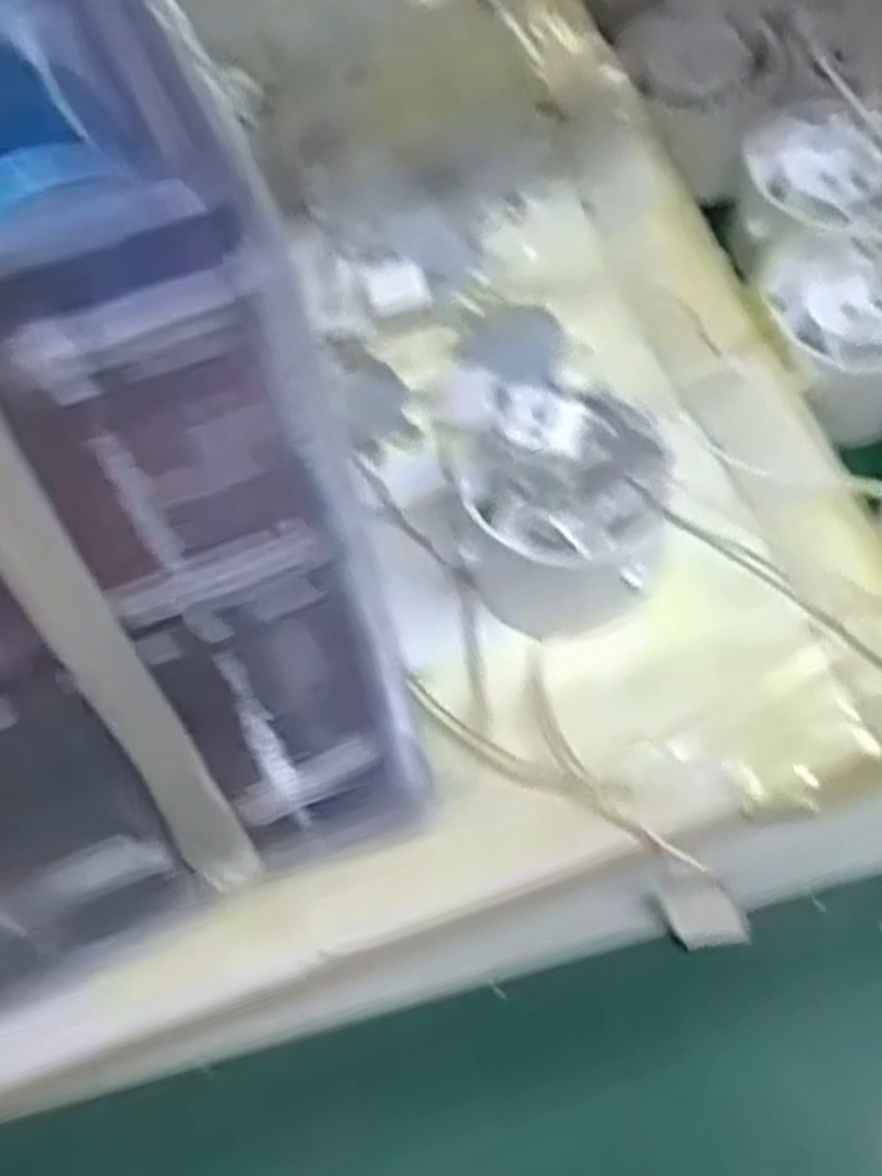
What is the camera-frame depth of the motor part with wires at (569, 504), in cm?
27.7
